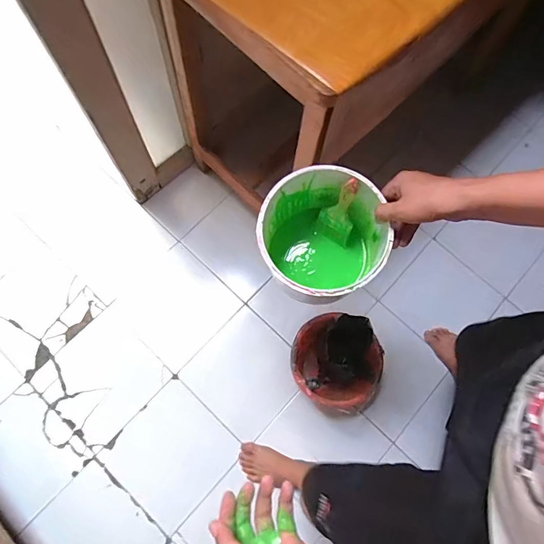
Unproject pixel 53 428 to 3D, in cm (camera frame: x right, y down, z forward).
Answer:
(-62.8, 44.9, 115.8)

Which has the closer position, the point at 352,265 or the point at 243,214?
the point at 352,265

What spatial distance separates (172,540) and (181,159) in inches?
45.15

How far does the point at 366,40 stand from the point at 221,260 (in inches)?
32.37

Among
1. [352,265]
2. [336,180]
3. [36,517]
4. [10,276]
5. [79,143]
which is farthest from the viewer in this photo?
[79,143]

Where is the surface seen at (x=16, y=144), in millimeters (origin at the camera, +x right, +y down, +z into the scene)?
(-910, -455, 1438)

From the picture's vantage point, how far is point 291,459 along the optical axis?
45.52 inches

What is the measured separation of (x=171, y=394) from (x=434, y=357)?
2.681 feet

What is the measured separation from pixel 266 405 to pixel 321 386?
234mm

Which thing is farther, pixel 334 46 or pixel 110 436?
pixel 110 436

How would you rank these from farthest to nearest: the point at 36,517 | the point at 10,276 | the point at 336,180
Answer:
the point at 10,276
the point at 36,517
the point at 336,180

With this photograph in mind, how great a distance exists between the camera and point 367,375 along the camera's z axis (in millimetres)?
1051

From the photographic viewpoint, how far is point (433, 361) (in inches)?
49.92

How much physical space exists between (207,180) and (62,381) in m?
0.784

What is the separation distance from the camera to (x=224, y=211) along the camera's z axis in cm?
132.2

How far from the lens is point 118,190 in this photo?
138.2cm

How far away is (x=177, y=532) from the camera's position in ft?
3.649

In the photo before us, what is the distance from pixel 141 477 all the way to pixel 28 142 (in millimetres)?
1197

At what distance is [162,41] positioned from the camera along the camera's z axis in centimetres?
96.9

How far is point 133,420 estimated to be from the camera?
46.31 inches

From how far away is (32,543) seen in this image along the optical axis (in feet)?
3.508

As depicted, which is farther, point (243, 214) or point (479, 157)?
point (479, 157)

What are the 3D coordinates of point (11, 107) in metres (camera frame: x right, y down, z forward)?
(-0.941, -0.593, 1.454)
